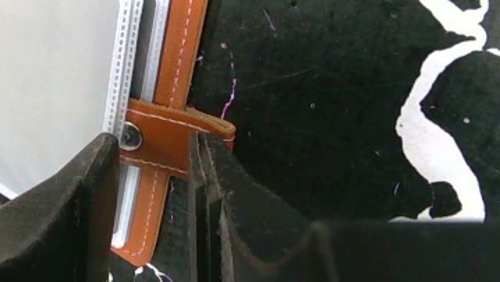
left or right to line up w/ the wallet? left
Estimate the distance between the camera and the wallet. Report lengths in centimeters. 14.2 centimeters
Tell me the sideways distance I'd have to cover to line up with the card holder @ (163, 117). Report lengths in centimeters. right: 0.3 centimeters
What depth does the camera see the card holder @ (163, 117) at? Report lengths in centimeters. 14.8 centimeters
